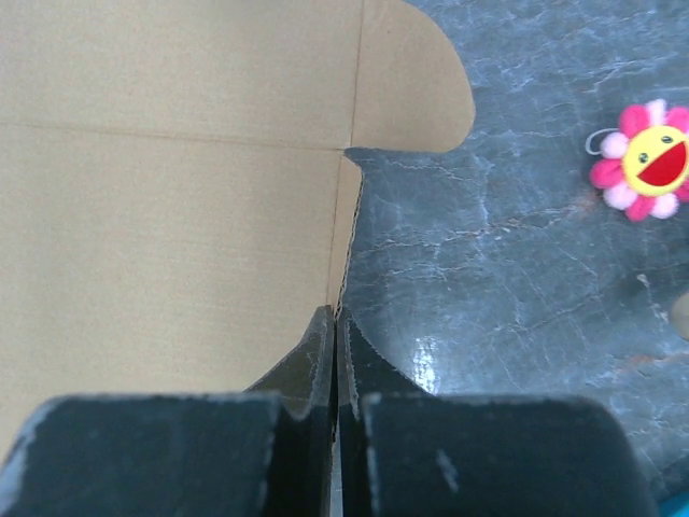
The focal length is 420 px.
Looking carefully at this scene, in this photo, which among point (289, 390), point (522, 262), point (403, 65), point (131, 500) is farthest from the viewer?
point (522, 262)

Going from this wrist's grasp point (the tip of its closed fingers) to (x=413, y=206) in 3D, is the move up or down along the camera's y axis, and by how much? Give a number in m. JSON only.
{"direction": "up", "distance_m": 0.054}

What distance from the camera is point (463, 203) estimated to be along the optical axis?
10.38 inches

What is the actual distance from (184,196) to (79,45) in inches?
4.28

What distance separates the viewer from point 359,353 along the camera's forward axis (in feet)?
0.329

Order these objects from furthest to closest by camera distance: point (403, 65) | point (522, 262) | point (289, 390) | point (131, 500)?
point (522, 262)
point (403, 65)
point (289, 390)
point (131, 500)

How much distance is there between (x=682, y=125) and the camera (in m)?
0.236

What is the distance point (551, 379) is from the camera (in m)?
0.251

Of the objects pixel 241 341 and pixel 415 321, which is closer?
pixel 241 341

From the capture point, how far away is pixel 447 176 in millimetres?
266

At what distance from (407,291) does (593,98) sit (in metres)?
0.169

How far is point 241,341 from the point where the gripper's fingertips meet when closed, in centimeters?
10.6

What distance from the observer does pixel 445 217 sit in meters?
0.264

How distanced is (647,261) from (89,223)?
1.091ft

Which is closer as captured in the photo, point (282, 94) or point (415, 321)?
point (282, 94)

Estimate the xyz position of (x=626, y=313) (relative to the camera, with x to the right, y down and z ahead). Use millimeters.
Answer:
(170, 33, 251)

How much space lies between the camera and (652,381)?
24.6 cm

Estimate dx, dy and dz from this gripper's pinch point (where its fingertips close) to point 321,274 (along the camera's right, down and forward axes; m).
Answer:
(-0.010, -0.013, 0.086)

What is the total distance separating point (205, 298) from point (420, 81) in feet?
0.556

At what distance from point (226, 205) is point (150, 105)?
7.3 cm

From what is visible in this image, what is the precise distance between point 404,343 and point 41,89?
263 millimetres

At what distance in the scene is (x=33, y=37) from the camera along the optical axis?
244 millimetres

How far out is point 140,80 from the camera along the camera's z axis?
240mm

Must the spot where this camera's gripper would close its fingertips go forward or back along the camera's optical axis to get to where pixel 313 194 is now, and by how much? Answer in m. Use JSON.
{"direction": "forward", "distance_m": 0.087}

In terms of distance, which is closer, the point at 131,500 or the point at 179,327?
the point at 131,500

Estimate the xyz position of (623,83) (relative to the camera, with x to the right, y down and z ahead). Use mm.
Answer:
(177, -111, 262)

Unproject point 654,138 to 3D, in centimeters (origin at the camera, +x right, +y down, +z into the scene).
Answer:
(17.6, -6.8, 23.5)
